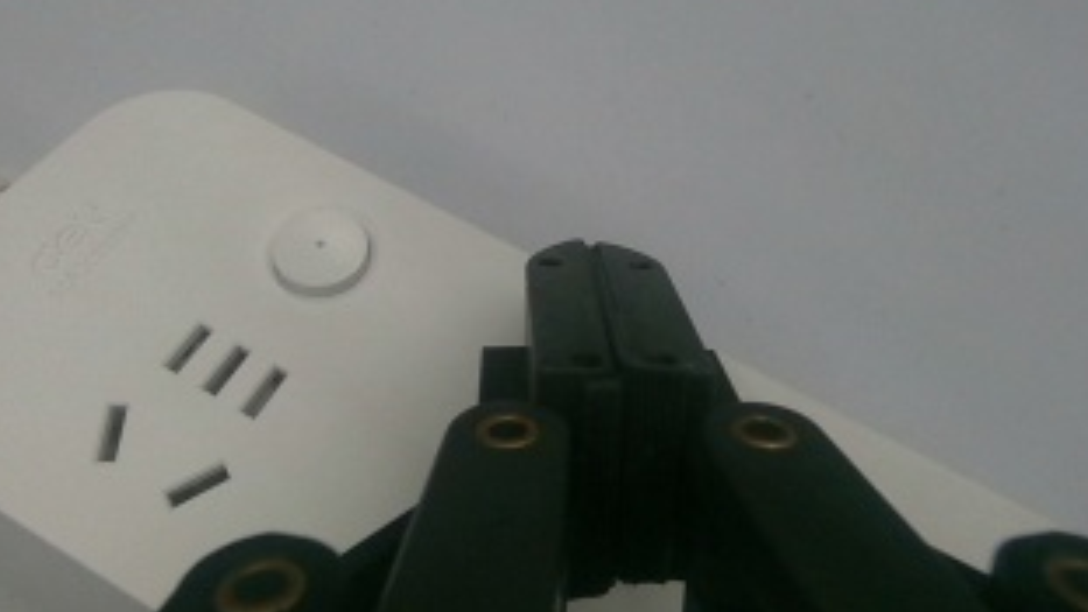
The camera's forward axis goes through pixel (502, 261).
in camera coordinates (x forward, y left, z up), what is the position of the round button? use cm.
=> (11.3, 2.7, 0.3)
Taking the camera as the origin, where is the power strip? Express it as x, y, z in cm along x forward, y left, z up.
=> (10.3, 4.5, -1.3)
